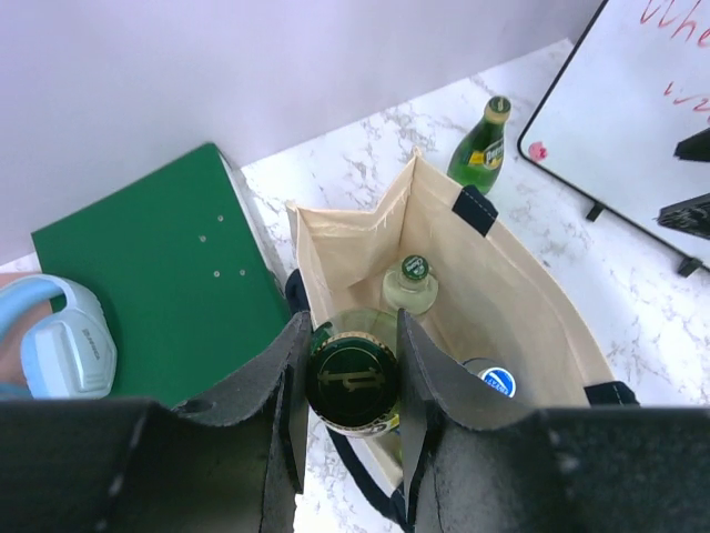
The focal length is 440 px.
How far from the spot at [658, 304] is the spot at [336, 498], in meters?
Best guess: 0.499m.
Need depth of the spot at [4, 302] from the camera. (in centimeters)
I'd say 54.0cm.
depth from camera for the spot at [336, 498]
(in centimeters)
Approximately 51.8cm.
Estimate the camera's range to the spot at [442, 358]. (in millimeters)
I'd say 100mm.
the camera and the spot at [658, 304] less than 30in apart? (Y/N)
Y
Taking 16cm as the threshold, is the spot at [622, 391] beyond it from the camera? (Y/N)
Y
